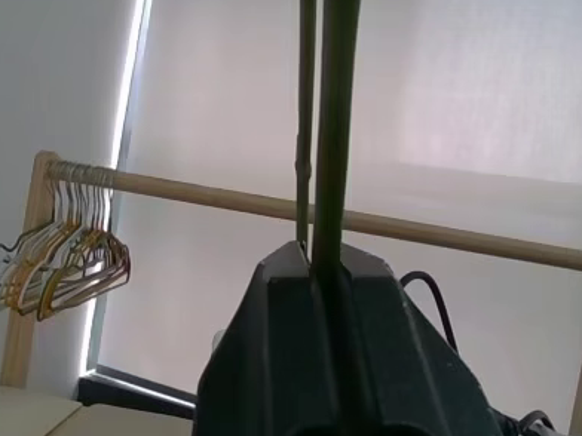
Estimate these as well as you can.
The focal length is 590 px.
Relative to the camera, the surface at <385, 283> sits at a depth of 74mm.
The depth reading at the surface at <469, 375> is 69mm.
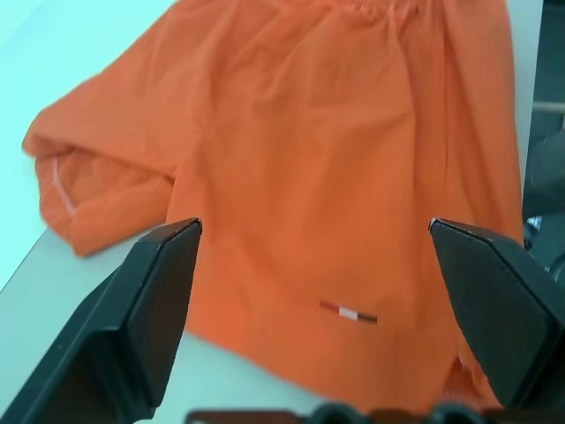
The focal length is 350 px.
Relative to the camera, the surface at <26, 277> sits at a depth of 313mm.
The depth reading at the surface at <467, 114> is 236mm.
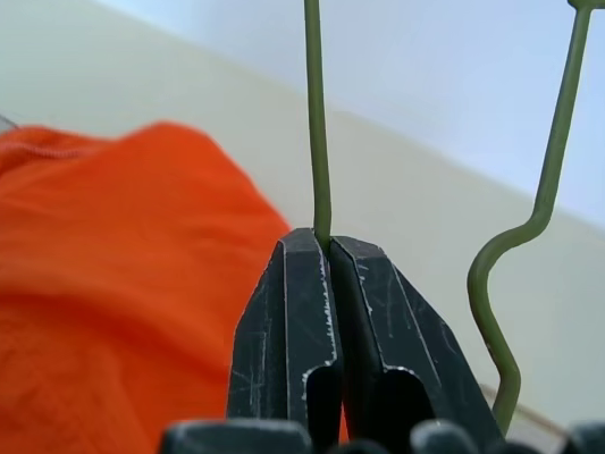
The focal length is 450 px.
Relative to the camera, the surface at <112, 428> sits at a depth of 175mm.
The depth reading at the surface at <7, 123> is 384mm.
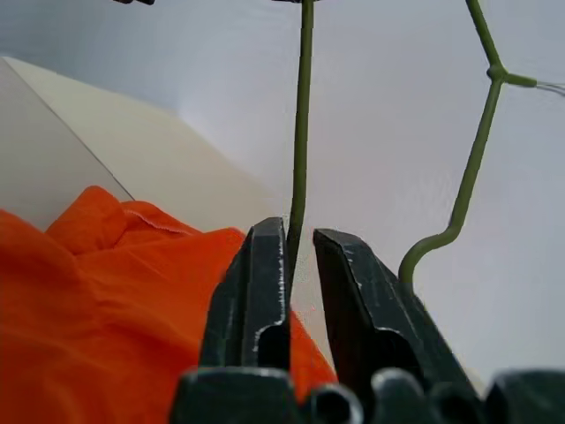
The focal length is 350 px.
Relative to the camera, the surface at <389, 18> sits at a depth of 625mm.
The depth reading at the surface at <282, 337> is 59mm.
